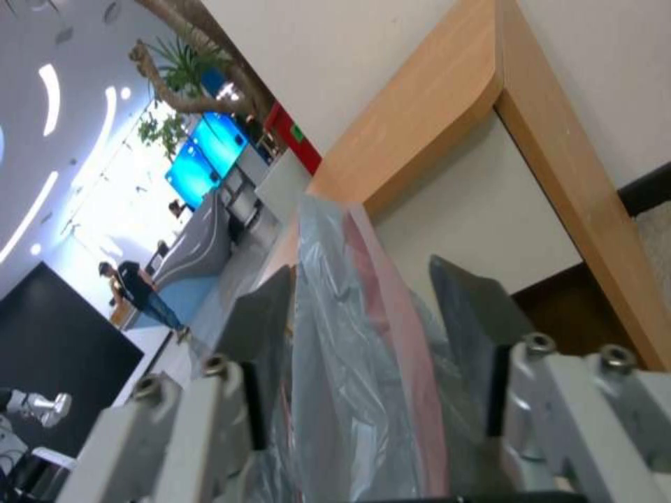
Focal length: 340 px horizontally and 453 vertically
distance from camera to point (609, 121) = 58.0 cm
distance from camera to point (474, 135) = 28.5 cm
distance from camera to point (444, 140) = 28.1 cm
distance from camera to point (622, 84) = 54.8 cm
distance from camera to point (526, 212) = 31.2 cm
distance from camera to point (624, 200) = 62.2 cm
